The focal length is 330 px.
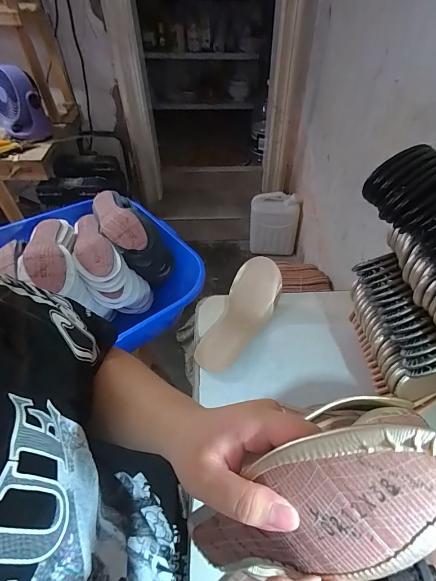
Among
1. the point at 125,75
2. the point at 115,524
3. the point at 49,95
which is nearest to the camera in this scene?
the point at 115,524

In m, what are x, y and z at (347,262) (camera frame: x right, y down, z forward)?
(0.607, -0.120, 1.491)

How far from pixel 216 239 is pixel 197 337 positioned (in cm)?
153.2

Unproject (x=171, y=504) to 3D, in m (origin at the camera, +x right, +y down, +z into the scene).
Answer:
(-0.064, 0.306, 0.450)

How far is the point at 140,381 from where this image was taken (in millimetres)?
339

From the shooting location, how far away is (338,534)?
0.162 meters

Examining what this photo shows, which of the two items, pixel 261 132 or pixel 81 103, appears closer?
pixel 81 103

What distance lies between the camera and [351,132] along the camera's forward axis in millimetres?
1207

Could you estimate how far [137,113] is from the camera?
1.728m

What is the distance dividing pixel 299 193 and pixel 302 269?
0.489 metres

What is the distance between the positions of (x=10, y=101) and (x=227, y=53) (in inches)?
61.88

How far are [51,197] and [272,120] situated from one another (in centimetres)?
130.4

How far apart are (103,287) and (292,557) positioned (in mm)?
681

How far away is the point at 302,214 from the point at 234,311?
1.219 meters

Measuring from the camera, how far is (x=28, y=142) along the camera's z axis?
1313mm

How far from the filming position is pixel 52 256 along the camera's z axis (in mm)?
740

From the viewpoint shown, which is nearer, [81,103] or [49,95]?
[49,95]

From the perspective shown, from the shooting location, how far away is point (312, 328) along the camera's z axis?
2.061 feet

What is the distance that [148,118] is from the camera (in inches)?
70.91

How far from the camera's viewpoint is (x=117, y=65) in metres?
1.552

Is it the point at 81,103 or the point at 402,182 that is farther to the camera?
the point at 81,103

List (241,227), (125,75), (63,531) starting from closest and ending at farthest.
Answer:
(63,531) < (125,75) < (241,227)

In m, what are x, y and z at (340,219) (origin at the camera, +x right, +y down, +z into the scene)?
(0.548, -0.305, 1.443)
